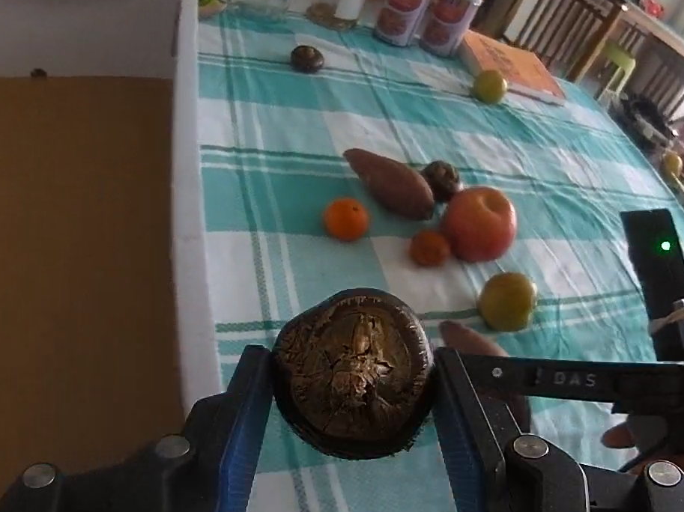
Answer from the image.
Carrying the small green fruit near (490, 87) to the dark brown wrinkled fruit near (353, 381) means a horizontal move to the left in the frame.
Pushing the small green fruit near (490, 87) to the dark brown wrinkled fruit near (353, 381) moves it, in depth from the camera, closer
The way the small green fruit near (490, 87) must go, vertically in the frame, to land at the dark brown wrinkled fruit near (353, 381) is down.
